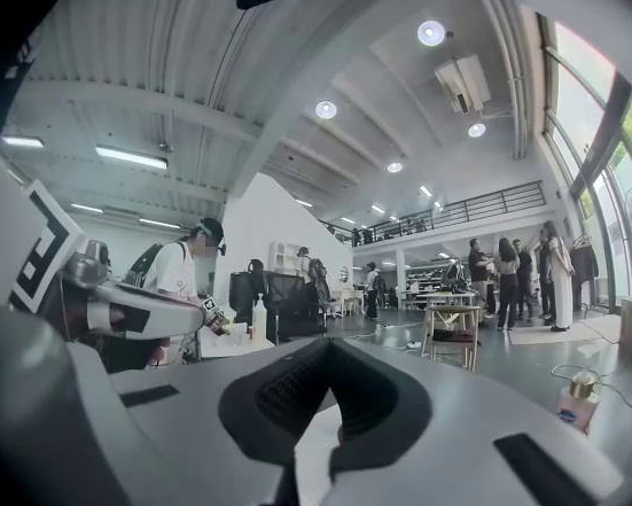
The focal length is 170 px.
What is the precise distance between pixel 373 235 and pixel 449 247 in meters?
3.12

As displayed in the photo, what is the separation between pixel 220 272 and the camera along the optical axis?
9.241 feet

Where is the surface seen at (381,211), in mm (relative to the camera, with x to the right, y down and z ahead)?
(2777, -1782, 6956)

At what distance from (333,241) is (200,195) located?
3733 millimetres

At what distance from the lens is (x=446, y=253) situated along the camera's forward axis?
5.43 meters

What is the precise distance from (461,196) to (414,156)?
2486 millimetres

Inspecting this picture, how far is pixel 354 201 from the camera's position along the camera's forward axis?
795.2 centimetres

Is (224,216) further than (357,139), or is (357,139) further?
(357,139)

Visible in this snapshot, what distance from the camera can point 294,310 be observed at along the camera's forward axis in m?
2.01

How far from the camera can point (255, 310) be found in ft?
3.37

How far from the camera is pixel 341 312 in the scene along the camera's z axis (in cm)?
475.4

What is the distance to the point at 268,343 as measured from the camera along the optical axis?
3.229 feet

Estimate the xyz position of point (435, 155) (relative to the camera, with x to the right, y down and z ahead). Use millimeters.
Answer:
(4243, -3575, 4907)

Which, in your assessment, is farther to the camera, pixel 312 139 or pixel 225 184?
pixel 312 139

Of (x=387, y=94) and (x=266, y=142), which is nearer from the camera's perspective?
(x=266, y=142)

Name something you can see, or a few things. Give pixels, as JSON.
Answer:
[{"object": "pink bottle", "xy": [578, 403]}]

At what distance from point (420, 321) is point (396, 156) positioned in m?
6.15

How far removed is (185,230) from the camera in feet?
14.51
